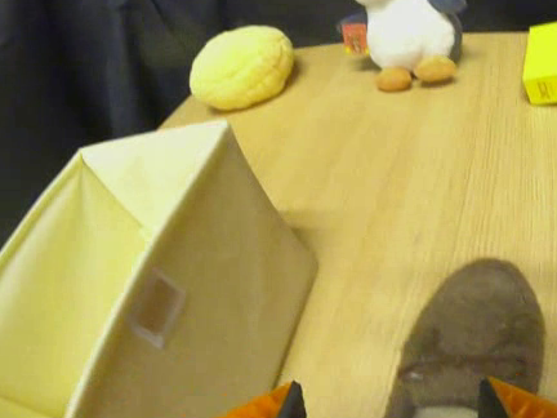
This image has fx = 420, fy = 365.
camera-to-spot at pixel (440,213) distance (metres): 0.357
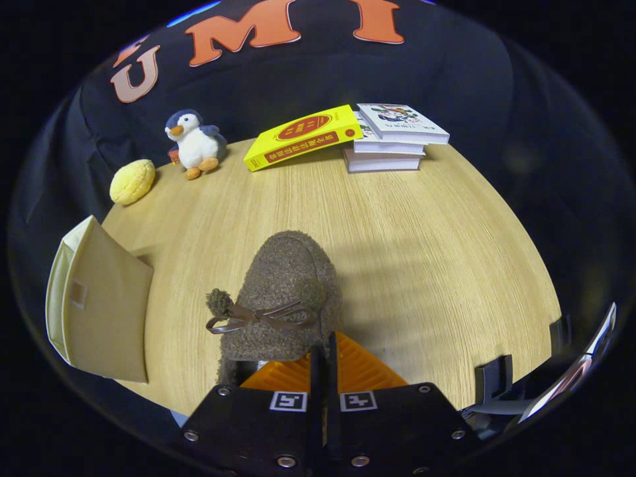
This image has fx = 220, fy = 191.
camera-to-spot at pixel (342,354) distance (metres): 0.110
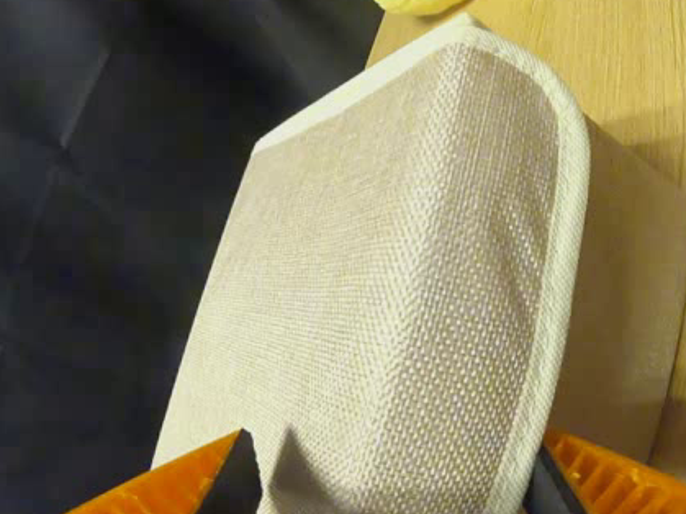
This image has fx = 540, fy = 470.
camera-to-spot at pixel (167,97) distance (metres): 0.880
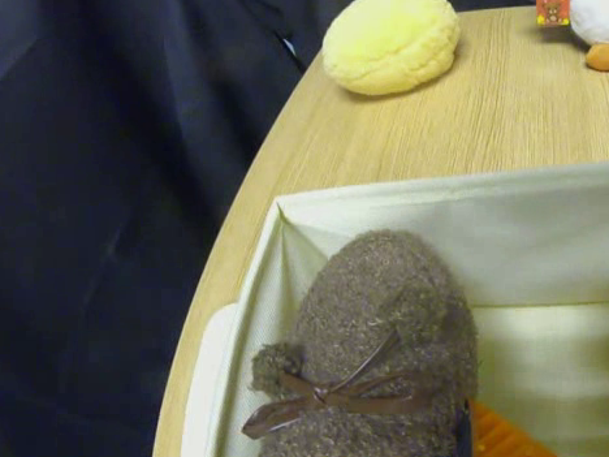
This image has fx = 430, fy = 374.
camera-to-spot at pixel (340,232) distance (metres): 0.215
